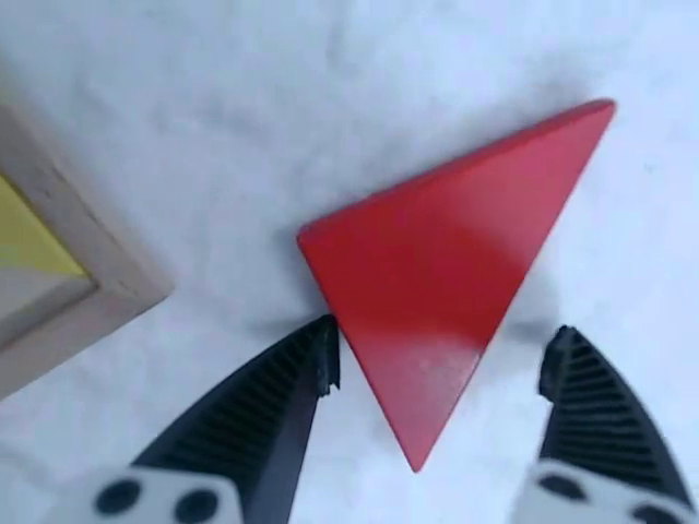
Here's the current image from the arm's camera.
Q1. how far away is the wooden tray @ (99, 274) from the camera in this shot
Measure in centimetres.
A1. about 11.5 cm

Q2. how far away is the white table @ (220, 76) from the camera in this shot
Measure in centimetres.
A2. about 10.3 cm

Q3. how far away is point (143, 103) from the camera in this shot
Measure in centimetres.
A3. about 10.5 cm

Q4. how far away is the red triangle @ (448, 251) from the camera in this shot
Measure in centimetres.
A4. about 10.6 cm

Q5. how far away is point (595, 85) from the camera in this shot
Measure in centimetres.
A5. about 10.3 cm

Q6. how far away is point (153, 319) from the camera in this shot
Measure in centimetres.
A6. about 12.0 cm

